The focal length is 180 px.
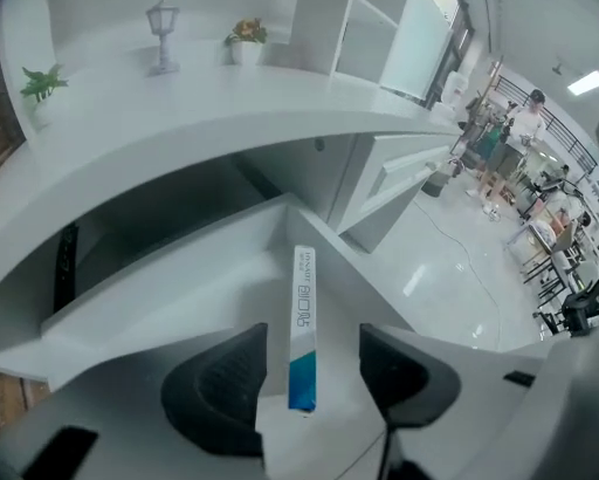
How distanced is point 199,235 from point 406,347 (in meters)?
0.185

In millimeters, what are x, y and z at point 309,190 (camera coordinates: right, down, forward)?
(12, -63, 218)

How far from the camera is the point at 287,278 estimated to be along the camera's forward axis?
0.783ft

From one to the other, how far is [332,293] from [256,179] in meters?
0.242

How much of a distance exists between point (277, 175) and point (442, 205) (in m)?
1.995

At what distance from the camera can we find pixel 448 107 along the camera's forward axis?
4.748 ft

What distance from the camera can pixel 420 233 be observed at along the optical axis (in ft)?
3.879

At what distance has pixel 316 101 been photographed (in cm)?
9.1

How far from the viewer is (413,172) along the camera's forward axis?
1.012 ft

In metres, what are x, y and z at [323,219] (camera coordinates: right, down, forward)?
(0.031, -0.026, 0.224)

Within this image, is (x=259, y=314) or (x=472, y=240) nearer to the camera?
(x=259, y=314)

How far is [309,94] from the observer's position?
105 mm

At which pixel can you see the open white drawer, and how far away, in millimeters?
[217, 295], 212 millimeters

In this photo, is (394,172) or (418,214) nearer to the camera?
(394,172)

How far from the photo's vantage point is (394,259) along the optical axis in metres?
1.000

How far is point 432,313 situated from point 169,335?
1.186m

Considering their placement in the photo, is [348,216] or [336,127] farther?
[348,216]

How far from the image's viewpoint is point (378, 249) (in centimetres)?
102.0
